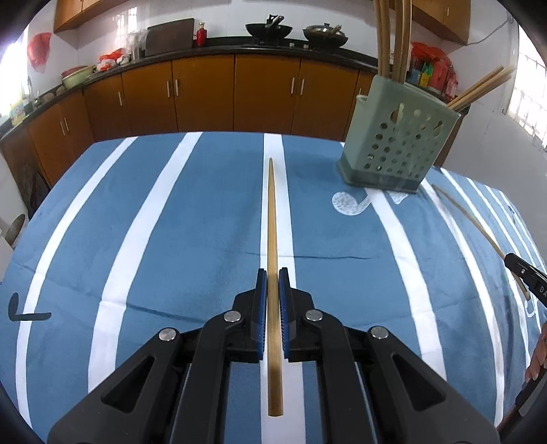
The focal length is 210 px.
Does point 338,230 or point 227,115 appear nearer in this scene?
point 338,230

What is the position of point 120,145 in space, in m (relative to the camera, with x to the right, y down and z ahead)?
(-0.277, -0.139, 0.292)

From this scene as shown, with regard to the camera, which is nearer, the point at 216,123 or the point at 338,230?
the point at 338,230

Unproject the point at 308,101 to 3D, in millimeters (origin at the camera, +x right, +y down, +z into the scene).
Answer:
(225, -763, 1168)

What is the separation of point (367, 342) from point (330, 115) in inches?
56.86

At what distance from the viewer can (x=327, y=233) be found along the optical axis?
200 millimetres

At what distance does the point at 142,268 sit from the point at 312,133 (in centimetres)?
141.4

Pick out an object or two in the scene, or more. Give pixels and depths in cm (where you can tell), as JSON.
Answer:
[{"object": "chopstick", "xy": [272, 219]}, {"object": "green perforated utensil holder", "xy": [397, 147], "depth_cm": 21.4}]

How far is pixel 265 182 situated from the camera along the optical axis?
0.799ft

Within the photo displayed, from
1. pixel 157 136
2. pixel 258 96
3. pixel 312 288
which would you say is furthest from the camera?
pixel 258 96

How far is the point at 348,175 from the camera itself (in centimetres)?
25.6

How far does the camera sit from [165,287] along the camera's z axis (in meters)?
0.146

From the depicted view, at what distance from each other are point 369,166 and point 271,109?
3.817 ft

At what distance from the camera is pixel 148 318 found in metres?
0.126

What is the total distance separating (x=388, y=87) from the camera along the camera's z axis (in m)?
0.156

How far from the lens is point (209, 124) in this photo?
1.239 metres

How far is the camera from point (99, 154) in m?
0.275
